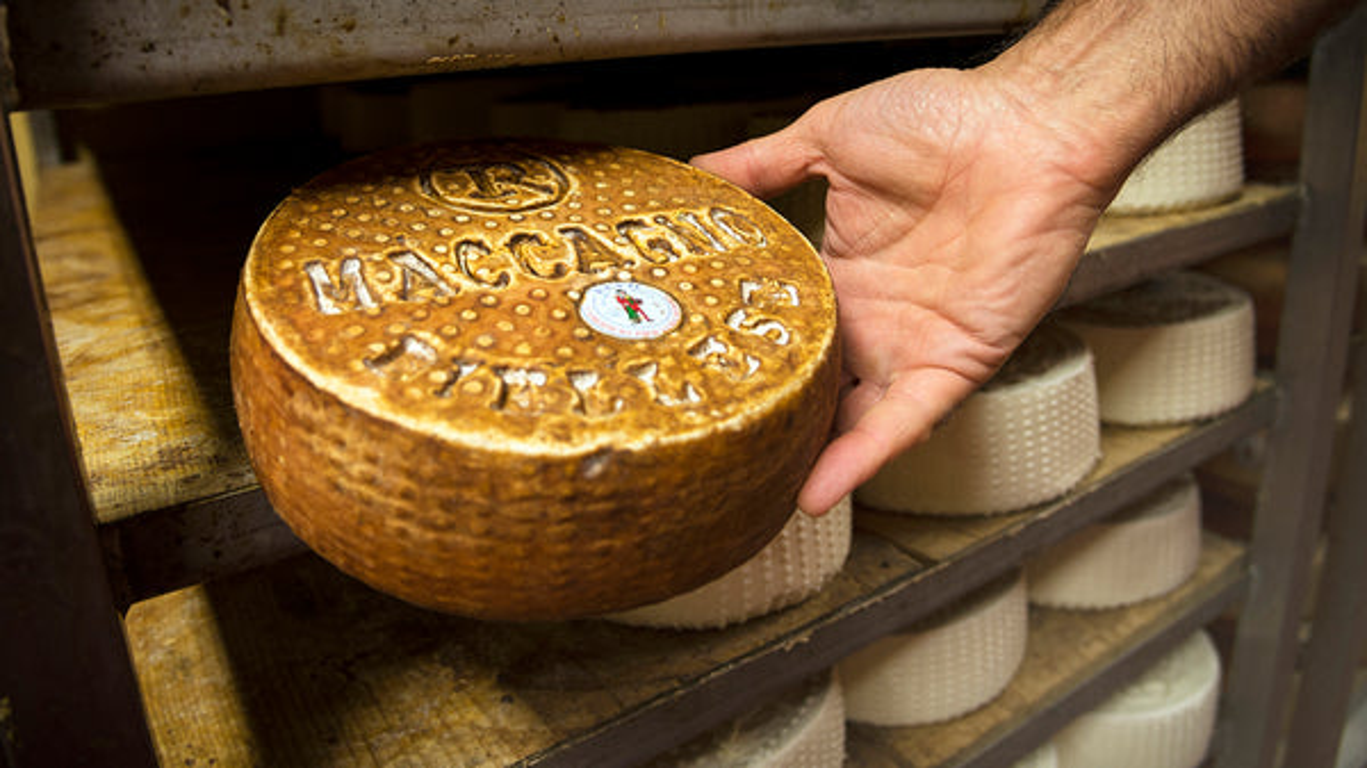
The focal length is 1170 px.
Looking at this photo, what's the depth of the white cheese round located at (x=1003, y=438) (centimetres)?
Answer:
The depth is 74.0 centimetres.
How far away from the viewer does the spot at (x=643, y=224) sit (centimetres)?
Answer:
Close to 47.9 centimetres.
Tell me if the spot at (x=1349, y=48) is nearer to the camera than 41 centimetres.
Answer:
no
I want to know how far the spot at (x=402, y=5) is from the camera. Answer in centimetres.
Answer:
Estimated at 42.4 centimetres.
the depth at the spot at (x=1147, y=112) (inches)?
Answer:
Depth: 22.4 inches.
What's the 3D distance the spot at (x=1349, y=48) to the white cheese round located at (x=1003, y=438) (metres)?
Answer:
Straight line: 0.412 metres.
